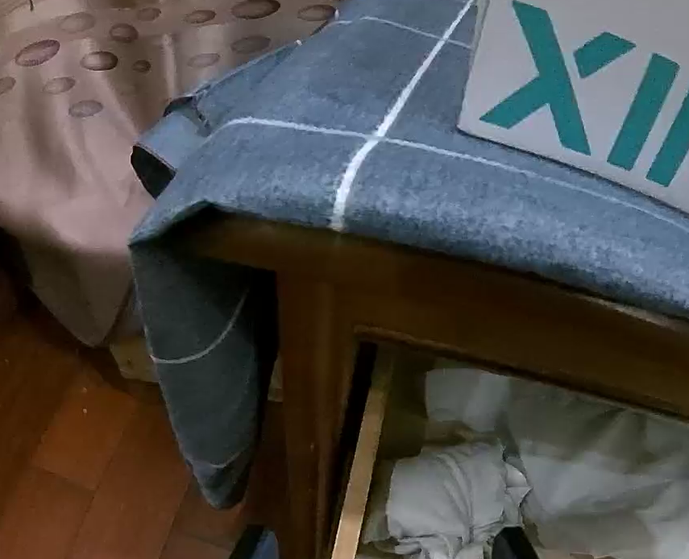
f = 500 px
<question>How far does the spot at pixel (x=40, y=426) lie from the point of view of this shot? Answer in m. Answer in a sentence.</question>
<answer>The depth is 0.561 meters.</answer>
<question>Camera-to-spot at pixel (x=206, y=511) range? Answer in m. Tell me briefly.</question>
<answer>Estimated at 0.505 meters.</answer>
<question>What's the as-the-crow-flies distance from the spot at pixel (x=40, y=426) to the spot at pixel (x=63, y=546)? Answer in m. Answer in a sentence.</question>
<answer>It's about 0.175 meters.</answer>
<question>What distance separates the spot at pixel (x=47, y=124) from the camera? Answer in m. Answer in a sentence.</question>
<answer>The depth is 0.453 meters.</answer>
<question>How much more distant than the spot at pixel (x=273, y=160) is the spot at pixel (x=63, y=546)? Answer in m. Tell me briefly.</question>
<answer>About 0.343 meters further away.</answer>
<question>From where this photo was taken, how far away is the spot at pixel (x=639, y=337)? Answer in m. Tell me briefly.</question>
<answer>Maybe 0.120 meters.</answer>
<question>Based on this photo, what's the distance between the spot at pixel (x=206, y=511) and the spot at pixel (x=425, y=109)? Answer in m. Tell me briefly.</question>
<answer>Close to 0.509 meters.</answer>
